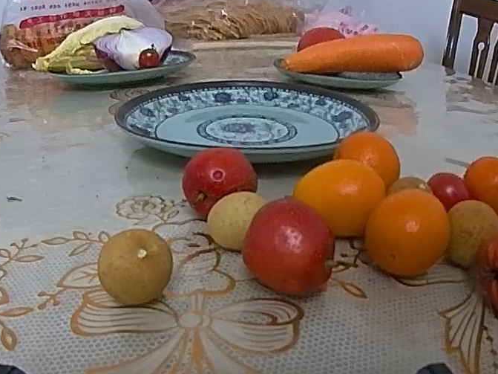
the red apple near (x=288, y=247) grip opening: 3.0cm
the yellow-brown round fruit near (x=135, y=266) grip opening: 2.4cm
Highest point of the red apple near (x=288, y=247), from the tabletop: 2.9cm
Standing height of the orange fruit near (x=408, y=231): 3.1cm
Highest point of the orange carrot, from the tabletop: 5.6cm
